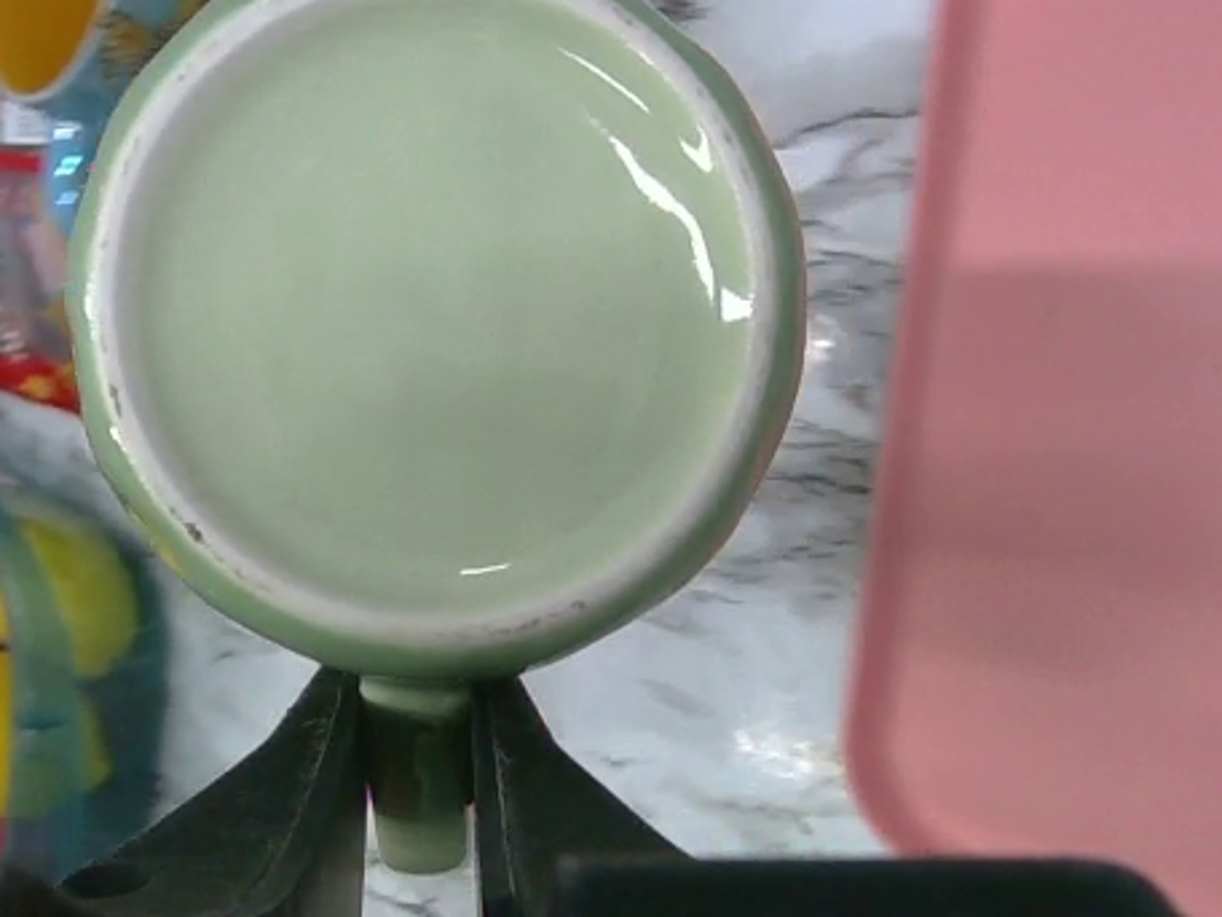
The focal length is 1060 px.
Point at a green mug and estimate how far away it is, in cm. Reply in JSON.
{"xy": [440, 280], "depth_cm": 10.4}
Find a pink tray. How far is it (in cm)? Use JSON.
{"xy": [1089, 671], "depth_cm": 24.0}
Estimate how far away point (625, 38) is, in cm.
10.2
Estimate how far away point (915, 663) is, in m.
0.263
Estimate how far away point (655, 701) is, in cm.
31.3
